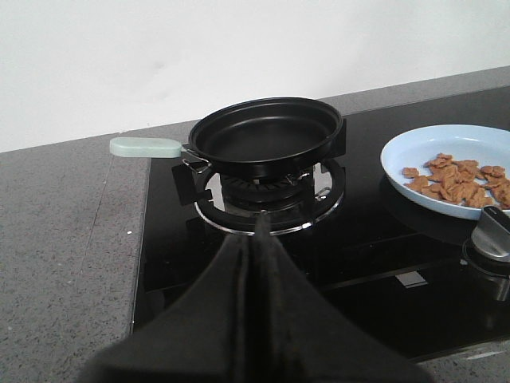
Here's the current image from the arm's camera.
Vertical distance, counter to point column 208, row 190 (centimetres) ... 2.7
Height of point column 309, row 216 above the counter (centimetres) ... 1.6
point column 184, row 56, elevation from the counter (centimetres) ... 10.9
